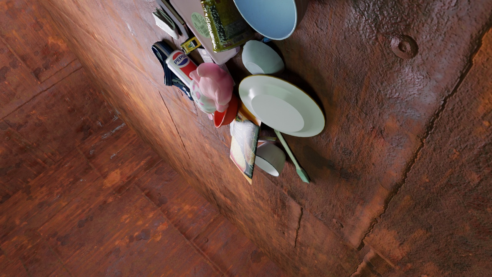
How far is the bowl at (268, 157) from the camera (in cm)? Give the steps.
Opposite edges: (257, 148), (284, 166)
Actual size parallel to the image plane ~ 10.4 cm
Size in pixels = sqrt((284 - 257)**2 + (166 - 148)**2) = 32 px
Focal length ~ 350 px
Distance from the camera = focal length * actual size / size in pixels = 350 * 10.4 / 32 = 113.8 cm
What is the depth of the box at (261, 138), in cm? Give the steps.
Opposite edges: (230, 124), (274, 142)
Actual size parallel to the image plane ~ 15.4 cm
Size in pixels = sqrt((274 - 230)**2 + (142 - 124)**2) = 48 px
Distance from the camera = focal length * actual size / size in pixels = 350 * 15.4 / 48 = 112.3 cm
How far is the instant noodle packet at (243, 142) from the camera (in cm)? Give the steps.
Opposite edges: (239, 100), (251, 183)
Actual size parallel to the image plane ~ 25.7 cm
Size in pixels = sqrt((251 - 239)**2 + (183 - 100)**2) = 84 px
Distance from the camera = focal length * actual size / size in pixels = 350 * 25.7 / 84 = 107.1 cm
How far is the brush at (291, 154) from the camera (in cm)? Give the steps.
Opposite edges: (274, 130), (308, 183)
Actual size parallel to the image plane ~ 19.3 cm
Size in pixels = sqrt((308 - 274)**2 + (183 - 130)**2) = 63 px
Distance from the camera = focal length * actual size / size in pixels = 350 * 19.3 / 63 = 107.2 cm
